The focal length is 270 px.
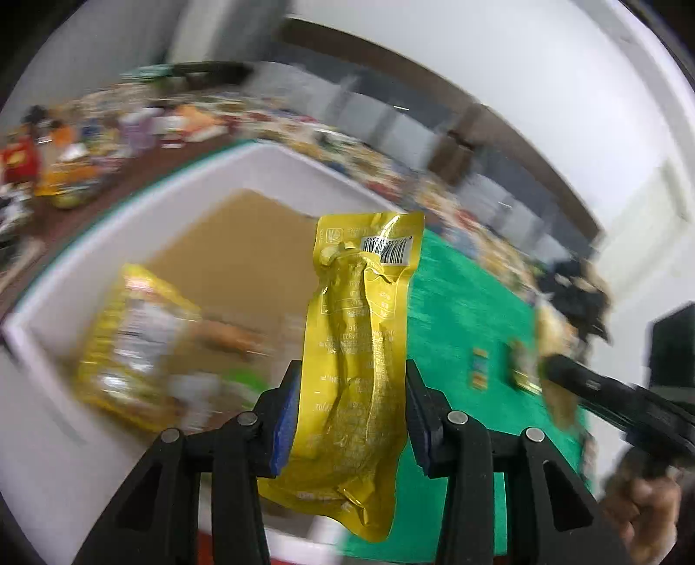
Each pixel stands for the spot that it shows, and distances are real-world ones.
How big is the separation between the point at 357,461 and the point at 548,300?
4.942 ft

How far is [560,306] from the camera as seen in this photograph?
1161 millimetres

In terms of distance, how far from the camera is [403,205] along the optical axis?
914mm

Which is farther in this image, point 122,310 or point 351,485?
point 122,310

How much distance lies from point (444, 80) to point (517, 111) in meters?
0.47

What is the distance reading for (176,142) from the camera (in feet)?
1.86

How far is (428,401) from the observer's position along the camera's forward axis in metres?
0.09

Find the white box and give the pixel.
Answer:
[130,204]

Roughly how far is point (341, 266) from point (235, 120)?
3.568ft

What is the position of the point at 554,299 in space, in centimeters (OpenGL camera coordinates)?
(112.1, -0.4, -116.3)

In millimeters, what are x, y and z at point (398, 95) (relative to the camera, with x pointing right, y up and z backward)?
(237, 1015, -1043)

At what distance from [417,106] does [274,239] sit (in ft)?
3.87

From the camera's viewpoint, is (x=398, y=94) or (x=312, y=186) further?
(x=398, y=94)

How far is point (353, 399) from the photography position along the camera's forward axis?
11.0cm

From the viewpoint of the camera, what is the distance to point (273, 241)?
407 millimetres

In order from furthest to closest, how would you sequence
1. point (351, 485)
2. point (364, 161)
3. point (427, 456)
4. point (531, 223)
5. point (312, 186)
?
point (531, 223) > point (364, 161) > point (312, 186) > point (351, 485) > point (427, 456)

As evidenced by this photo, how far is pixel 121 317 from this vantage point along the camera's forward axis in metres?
0.20

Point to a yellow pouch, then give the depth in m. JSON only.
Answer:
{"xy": [361, 348], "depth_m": 0.119}

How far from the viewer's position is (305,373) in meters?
0.12
